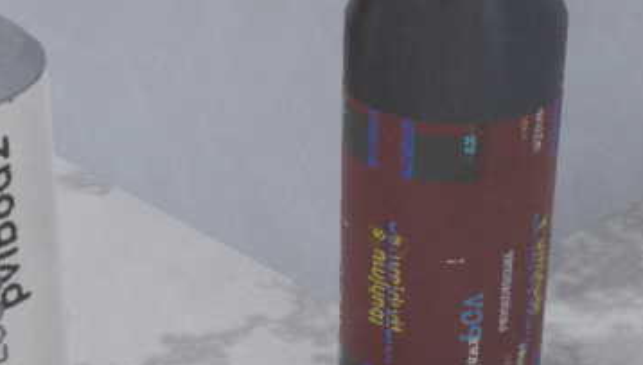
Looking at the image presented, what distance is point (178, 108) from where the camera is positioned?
1.719 ft

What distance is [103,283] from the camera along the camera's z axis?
50.8 centimetres

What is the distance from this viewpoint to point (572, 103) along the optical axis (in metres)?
0.51

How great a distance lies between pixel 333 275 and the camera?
19.51 inches

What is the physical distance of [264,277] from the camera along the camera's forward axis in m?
0.51

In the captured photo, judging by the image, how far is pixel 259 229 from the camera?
1.687 feet

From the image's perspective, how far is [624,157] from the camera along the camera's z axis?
0.54 m

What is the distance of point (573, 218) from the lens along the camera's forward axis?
53.5 centimetres

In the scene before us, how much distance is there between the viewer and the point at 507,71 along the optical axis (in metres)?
0.38
